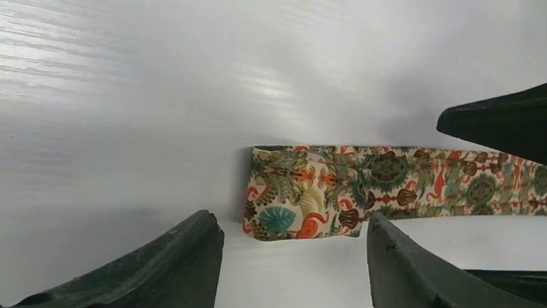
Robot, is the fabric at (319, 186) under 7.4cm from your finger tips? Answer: yes
